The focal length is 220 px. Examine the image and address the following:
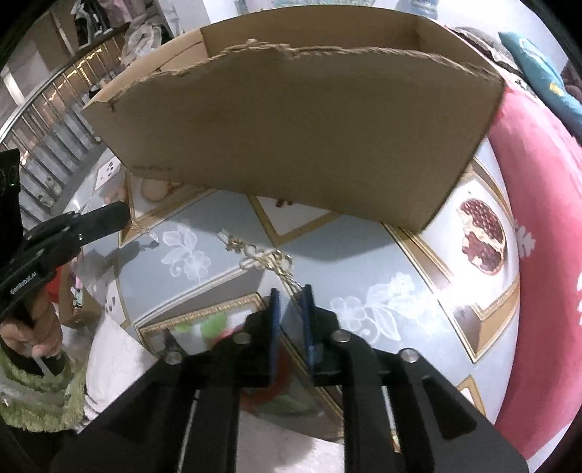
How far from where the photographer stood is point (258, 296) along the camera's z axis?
0.439 ft

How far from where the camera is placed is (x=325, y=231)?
5.75 inches

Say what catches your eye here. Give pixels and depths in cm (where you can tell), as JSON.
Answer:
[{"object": "desk", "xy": [411, 262], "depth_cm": 12.6}, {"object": "gold chain", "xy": [264, 257]}]

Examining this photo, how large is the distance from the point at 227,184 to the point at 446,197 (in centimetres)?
15.0

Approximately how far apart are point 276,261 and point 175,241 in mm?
86

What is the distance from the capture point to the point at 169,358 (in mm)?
65

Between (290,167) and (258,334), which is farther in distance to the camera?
(290,167)

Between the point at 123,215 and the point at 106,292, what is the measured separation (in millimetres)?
99

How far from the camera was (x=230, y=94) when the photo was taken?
8.3 centimetres

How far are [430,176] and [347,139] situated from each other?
0.145 feet

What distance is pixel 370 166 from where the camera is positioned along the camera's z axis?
0.326 ft

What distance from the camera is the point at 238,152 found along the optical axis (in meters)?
0.124

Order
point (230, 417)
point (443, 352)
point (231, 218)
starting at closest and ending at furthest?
point (230, 417), point (443, 352), point (231, 218)

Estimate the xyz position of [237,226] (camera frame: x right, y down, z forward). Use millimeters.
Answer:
(-37, -10, 159)

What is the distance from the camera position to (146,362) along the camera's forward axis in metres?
0.129

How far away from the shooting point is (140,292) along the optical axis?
0.150m

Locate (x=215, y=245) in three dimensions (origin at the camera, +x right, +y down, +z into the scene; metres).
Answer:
(-0.052, 0.004, 0.155)

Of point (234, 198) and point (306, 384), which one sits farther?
point (234, 198)
